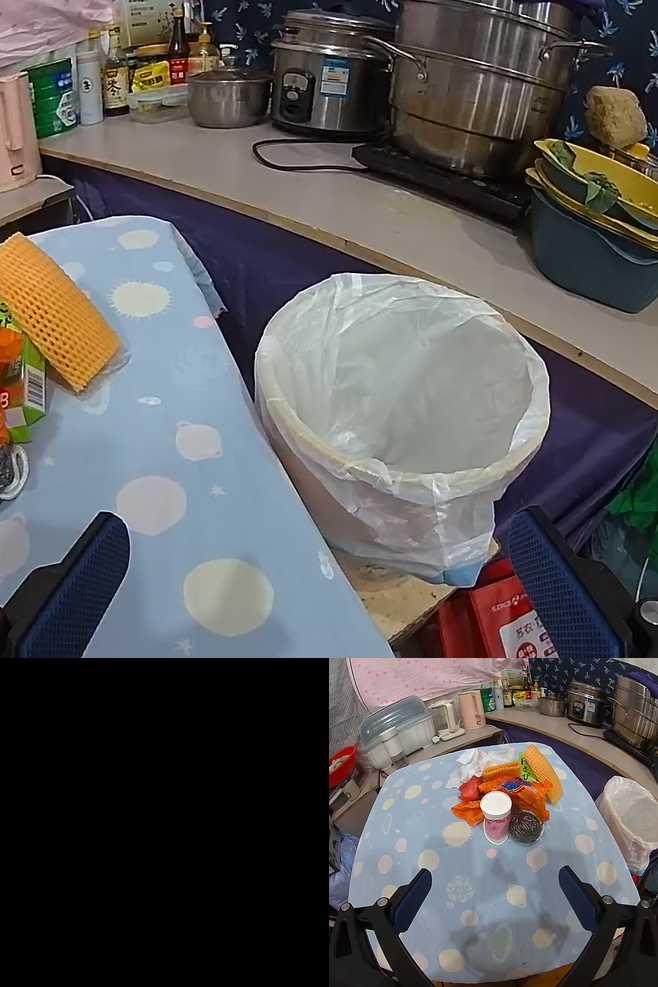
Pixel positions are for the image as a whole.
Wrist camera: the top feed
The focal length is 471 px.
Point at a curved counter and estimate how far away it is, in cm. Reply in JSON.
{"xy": [394, 219], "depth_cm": 56.8}
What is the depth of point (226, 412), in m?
0.364
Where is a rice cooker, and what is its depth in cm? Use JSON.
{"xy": [327, 78], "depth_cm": 71.7}
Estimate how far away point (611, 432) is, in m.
0.535
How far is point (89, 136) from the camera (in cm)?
82.4
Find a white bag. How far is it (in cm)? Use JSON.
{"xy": [402, 408], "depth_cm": 54.0}
